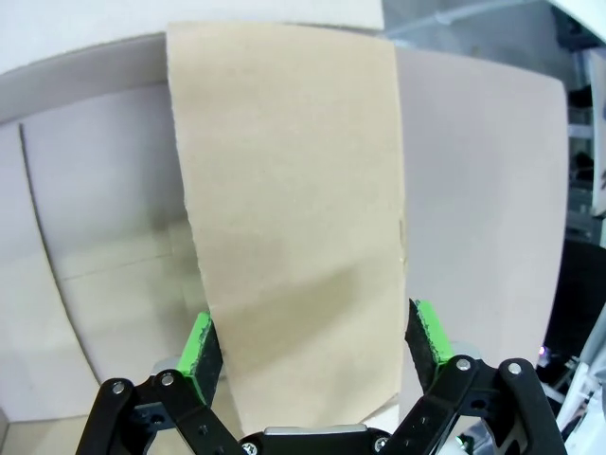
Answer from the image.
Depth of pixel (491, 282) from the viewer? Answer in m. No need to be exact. About 0.42 m.
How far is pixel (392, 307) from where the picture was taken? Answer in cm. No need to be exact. It's about 20 cm away.
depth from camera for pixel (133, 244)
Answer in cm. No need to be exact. Approximately 23 cm.
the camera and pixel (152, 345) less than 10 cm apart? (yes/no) No.
